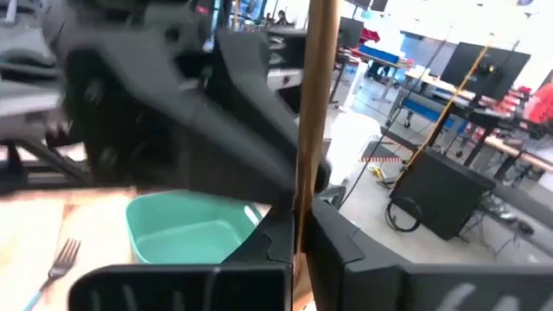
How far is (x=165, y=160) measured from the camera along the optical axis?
10.5 centimetres

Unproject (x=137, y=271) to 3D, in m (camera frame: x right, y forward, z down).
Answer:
(-0.017, 0.035, 0.014)

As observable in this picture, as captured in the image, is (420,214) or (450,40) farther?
(450,40)

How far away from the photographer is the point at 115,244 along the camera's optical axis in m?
0.44

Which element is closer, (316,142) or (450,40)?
(316,142)

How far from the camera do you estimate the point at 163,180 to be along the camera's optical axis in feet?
0.35

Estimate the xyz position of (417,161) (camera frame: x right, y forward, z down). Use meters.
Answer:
(1.185, 2.319, 0.032)

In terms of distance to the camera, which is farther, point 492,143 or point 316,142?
point 492,143

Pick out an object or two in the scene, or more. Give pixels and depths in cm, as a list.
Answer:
- gold handle [313,112]: 7.1 cm

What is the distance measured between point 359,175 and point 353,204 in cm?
61.3

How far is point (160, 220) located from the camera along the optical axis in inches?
18.70

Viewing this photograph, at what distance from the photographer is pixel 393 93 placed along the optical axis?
5069 millimetres

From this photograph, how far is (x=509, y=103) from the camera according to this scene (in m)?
2.64

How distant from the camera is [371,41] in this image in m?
4.95

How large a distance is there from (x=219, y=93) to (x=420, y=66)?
522.2 cm

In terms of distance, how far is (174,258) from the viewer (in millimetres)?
448

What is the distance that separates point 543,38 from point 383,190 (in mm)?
2796

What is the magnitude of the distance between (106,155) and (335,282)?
0.300ft
